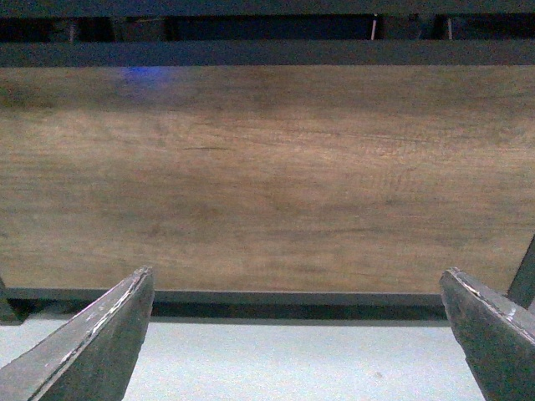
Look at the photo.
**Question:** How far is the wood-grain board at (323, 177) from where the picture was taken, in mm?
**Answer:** approx. 484 mm

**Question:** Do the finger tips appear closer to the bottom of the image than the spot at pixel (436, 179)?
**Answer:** yes

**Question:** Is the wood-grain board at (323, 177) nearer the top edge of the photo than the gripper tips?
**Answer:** yes

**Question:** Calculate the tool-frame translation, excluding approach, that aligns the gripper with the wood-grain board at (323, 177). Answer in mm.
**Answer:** 72 mm right, then 139 mm down

